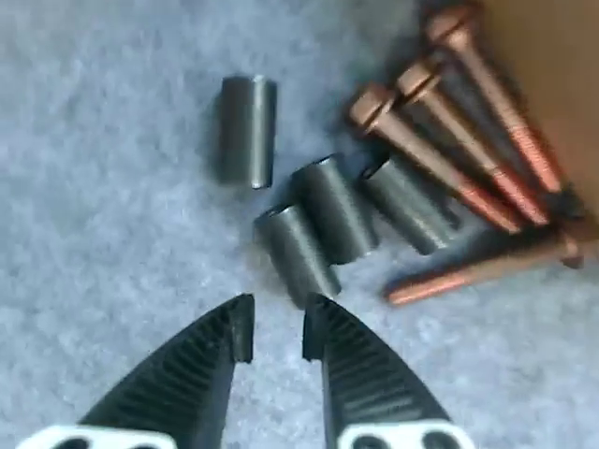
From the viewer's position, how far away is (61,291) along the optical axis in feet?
0.456

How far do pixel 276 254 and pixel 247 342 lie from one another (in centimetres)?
3.0

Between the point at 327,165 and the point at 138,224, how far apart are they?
0.064 meters

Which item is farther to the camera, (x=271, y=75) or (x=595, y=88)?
(x=271, y=75)

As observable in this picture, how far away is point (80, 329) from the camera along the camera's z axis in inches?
5.57

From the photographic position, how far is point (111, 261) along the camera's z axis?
139 mm

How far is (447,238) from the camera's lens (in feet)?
0.446

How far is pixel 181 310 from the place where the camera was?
5.65 inches

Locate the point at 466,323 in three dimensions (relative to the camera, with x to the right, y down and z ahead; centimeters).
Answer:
(6.3, 3.8, 15.5)

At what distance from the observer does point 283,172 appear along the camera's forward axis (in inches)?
5.51

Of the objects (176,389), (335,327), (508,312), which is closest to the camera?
(176,389)

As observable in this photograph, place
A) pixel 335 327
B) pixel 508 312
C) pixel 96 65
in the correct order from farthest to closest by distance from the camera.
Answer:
pixel 508 312 → pixel 96 65 → pixel 335 327

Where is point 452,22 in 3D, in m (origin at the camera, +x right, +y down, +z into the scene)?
(0.049, -0.059, 0.129)

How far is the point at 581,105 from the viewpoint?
4.72 inches

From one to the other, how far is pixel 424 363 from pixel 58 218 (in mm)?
135

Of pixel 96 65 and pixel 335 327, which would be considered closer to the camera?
pixel 335 327

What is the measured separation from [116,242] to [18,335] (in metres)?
0.045

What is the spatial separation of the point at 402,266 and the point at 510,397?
6.8 centimetres

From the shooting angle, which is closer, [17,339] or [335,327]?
[335,327]

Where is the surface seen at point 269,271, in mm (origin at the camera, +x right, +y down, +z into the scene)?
(-8, 18, 145)

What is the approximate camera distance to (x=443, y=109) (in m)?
0.133

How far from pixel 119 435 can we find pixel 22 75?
11.1 cm

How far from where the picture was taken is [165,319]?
143 mm
